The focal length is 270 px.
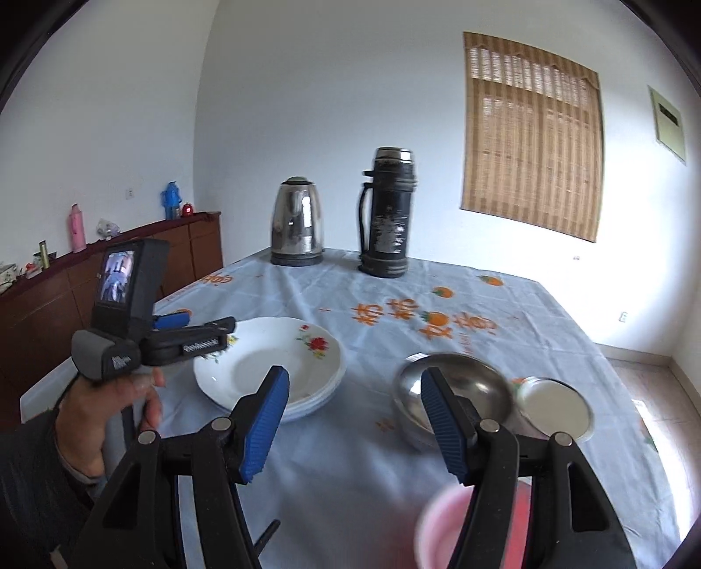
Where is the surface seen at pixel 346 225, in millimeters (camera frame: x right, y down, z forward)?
(-53, -580, 2005)

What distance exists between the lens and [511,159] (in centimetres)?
146.4

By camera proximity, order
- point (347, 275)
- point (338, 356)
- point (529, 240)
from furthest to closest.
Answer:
1. point (529, 240)
2. point (347, 275)
3. point (338, 356)

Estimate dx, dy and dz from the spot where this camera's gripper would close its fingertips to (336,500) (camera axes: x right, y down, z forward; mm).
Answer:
(-15, 132, 53)

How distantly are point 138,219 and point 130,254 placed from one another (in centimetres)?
250.9

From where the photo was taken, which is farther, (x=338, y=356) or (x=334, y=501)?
(x=338, y=356)

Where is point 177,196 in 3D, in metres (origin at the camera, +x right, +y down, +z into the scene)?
(-1.684, -1.007, 2.027)

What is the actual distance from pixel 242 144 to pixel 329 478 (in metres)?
2.550

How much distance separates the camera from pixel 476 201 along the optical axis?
167.1 centimetres

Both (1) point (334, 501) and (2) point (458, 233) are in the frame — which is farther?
(2) point (458, 233)

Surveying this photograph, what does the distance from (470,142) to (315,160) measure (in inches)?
46.01

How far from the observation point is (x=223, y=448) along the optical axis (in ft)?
0.213

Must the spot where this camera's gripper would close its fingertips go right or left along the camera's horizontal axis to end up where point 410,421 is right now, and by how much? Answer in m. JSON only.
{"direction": "right", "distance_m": 0.046}

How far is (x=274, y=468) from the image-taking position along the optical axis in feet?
0.674

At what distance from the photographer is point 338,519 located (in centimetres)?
16.4

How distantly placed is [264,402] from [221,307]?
459mm

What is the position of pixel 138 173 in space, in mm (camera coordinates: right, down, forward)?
(-1925, -1145, 1628)

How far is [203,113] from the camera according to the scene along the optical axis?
6.330 ft

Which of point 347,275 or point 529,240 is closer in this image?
point 347,275

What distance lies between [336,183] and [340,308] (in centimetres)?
165.3

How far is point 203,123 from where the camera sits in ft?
6.485

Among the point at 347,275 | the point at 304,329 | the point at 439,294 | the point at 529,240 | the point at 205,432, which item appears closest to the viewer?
the point at 205,432

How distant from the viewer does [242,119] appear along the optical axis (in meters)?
1.862

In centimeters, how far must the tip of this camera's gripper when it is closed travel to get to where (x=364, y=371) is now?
22.5

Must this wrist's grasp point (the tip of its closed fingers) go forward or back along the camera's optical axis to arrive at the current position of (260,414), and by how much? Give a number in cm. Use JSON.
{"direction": "back", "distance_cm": 4.7}

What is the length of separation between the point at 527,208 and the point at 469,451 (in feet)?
6.712

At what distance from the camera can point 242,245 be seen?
93.80 inches
